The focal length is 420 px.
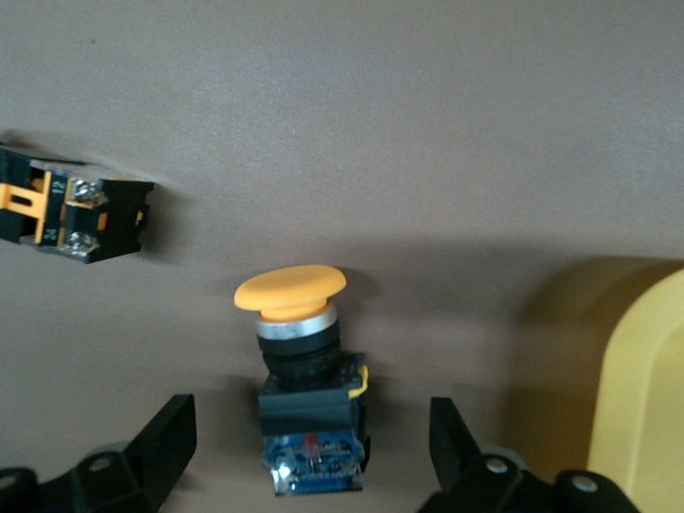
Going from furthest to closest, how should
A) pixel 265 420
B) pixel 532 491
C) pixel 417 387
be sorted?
pixel 417 387 > pixel 265 420 > pixel 532 491

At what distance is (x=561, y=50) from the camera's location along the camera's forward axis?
14.3cm

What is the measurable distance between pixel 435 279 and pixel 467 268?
0.041 ft

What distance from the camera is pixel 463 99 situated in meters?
0.148

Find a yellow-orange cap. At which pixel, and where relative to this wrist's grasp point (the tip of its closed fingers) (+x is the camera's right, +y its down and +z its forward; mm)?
(290,290), offset (-7, -49, -29)

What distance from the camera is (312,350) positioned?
0.139 m

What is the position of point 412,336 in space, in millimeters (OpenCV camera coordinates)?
(26, 31, 163)

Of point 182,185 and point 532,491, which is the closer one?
point 532,491

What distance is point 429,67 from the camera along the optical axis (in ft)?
0.485

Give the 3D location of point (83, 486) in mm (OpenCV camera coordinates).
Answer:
(-63, 55, 98)

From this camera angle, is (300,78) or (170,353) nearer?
(300,78)

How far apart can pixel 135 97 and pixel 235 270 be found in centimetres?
7.7

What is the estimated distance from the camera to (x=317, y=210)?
15.9 cm

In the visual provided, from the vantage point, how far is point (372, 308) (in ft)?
0.534

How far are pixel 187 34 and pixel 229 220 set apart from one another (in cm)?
7.1

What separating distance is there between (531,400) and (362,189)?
10.5 cm

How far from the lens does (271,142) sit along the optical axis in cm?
15.7

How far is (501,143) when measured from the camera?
149 millimetres
